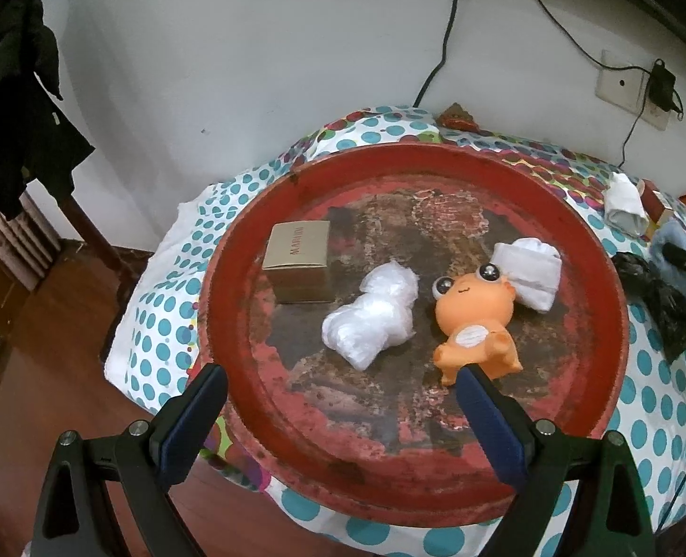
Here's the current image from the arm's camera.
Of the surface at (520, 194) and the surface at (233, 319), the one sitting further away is the surface at (520, 194).
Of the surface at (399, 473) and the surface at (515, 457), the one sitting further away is the surface at (399, 473).
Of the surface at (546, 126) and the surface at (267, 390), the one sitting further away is the surface at (546, 126).
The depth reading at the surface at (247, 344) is 20.4 cm.
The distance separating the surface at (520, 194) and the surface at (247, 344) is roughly 29.1 cm.
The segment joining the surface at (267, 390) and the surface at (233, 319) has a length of 6.2 cm.
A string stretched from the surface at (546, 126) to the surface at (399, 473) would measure 50.1 cm.
